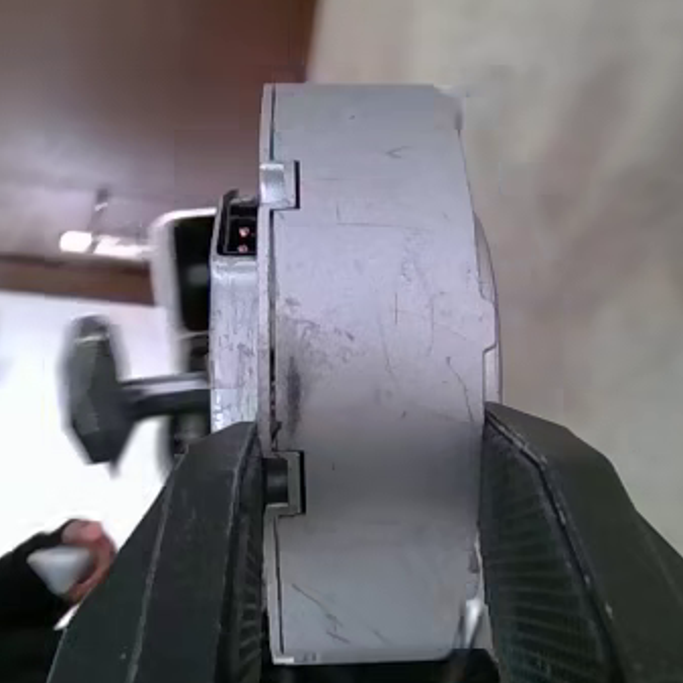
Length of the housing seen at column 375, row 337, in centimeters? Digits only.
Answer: 8.5
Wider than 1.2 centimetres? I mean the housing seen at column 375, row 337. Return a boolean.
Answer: True
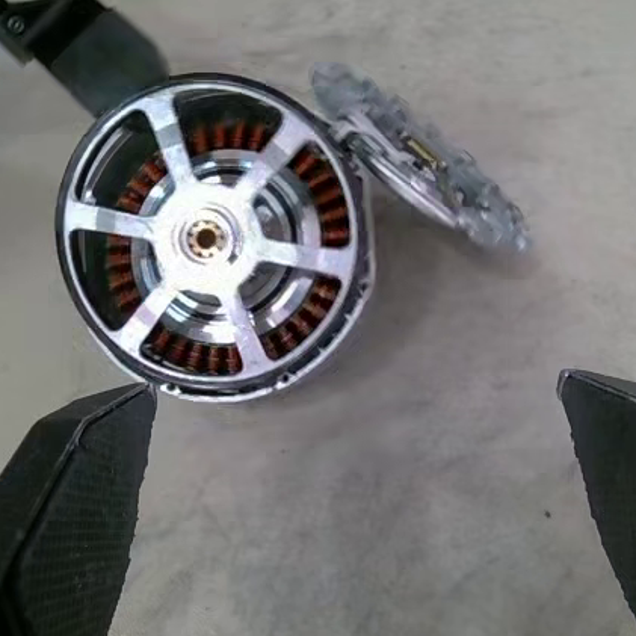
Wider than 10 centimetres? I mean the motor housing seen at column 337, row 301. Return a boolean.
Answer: False
